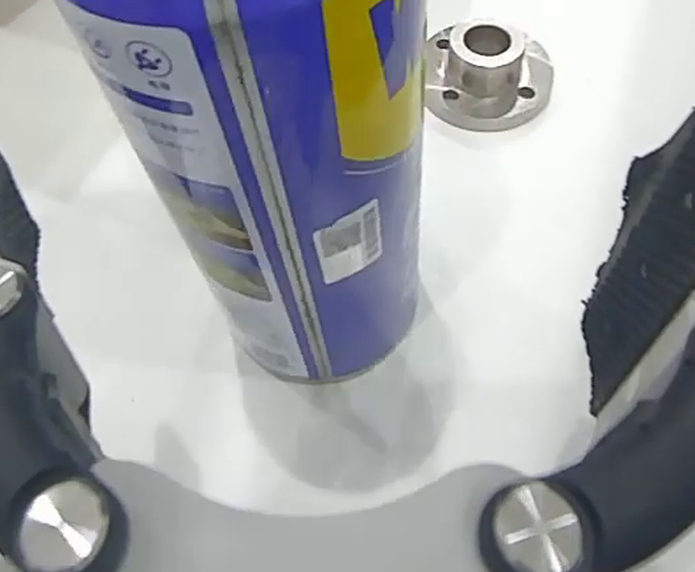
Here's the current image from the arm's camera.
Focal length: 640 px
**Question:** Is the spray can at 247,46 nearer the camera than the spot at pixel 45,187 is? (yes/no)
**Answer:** yes

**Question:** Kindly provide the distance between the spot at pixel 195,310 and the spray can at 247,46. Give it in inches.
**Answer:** approx. 5.8 in

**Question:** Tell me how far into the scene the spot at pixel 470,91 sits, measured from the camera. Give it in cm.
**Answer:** approx. 23.8 cm

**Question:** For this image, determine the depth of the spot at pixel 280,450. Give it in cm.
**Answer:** approx. 20.0 cm

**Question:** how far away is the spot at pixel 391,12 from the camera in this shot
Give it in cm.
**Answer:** approx. 8.8 cm

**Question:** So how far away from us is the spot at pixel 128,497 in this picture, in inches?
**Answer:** approx. 2.7 in

